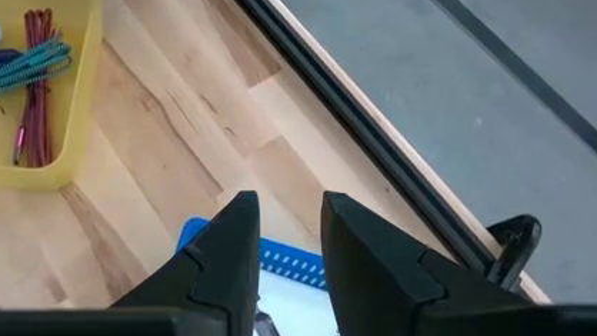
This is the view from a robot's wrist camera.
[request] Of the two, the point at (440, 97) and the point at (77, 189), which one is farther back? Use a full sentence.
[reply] Of the point at (440, 97) and the point at (77, 189), the camera is farther from the point at (440, 97).
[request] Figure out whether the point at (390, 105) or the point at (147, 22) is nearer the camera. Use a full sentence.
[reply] Of the point at (147, 22) and the point at (390, 105), nearest the camera position is the point at (147, 22).
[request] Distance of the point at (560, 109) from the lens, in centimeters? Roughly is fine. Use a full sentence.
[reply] Measured from the camera, the point at (560, 109) is 161 centimeters away.
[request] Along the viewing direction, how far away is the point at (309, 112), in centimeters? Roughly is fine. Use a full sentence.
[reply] The distance from the camera to the point at (309, 112) comes out to 44 centimeters.
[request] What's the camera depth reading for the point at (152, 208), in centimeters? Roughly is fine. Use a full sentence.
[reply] Looking through the camera, the point at (152, 208) is about 38 centimeters away.
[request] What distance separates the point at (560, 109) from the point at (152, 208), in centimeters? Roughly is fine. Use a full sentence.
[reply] As the crow flies, the point at (560, 109) to the point at (152, 208) is 159 centimeters.
